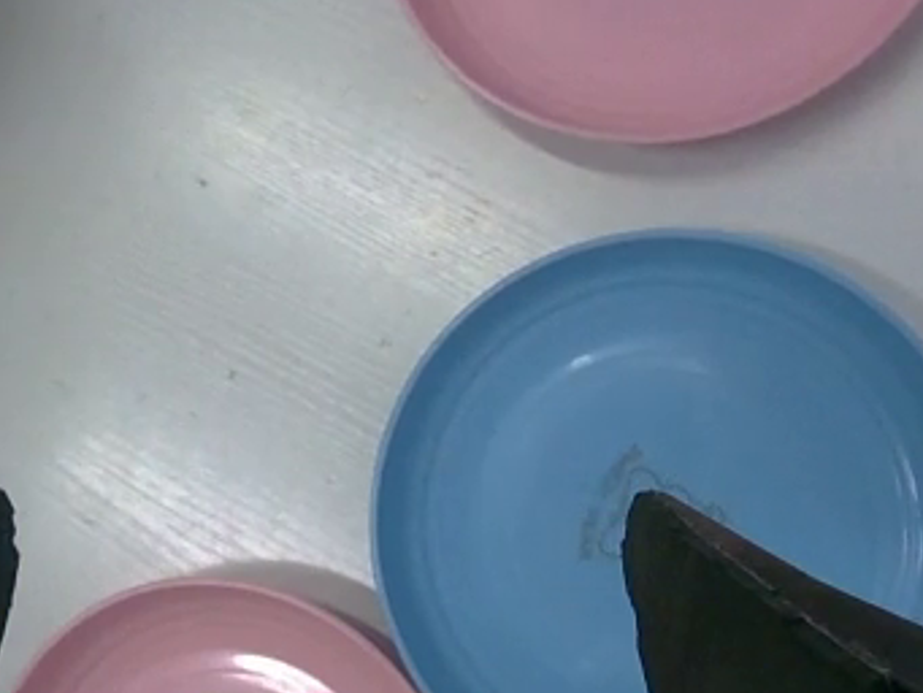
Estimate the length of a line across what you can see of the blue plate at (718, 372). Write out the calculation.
True span ≈ 19.7 cm
Edge pixels: (412, 669), (920, 344)
Span in pixels = √((920 − 412)² + (669 − 344)²) = 603 px
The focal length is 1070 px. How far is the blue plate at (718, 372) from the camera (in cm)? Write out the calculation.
Distance from the camera = focal length × true span / span in pixels = 1070 × 19.7 / 603 = 35.0 cm
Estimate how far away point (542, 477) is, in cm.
38.2
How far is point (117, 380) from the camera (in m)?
0.436
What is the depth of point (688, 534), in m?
0.123
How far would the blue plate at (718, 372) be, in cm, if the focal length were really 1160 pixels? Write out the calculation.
Distance from the camera = focal length × true span / span in pixels = 1160 × 19.7 / 603 = 37.9 cm
